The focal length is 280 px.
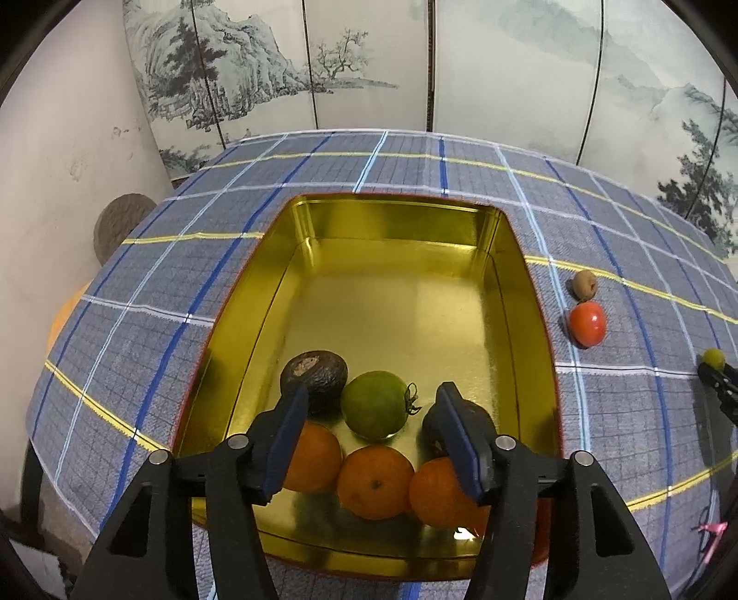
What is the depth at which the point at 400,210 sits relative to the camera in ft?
0.716

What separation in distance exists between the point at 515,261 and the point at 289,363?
6.24 inches

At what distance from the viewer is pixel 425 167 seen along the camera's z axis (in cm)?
35.0

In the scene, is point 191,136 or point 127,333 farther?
point 191,136

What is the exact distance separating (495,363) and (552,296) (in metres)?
0.093

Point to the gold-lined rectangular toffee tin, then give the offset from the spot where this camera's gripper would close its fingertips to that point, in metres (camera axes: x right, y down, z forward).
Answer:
(397, 222), offset (0.024, -0.110, 0.097)

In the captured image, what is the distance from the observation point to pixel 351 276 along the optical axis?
223 mm

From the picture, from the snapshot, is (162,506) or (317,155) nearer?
(162,506)

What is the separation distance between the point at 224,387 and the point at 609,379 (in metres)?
0.267

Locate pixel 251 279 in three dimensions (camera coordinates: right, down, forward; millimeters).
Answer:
(-76, -21, 172)

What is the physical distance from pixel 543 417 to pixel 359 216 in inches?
7.78

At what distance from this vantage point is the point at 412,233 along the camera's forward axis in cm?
23.5

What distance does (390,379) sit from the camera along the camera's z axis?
135 mm

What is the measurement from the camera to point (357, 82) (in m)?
0.710

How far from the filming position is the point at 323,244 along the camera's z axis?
0.805ft

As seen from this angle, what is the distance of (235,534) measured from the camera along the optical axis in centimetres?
4.1

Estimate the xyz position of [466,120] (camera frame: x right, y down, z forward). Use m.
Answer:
(0.283, -0.560, 0.657)

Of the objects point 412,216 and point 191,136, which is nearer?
point 412,216
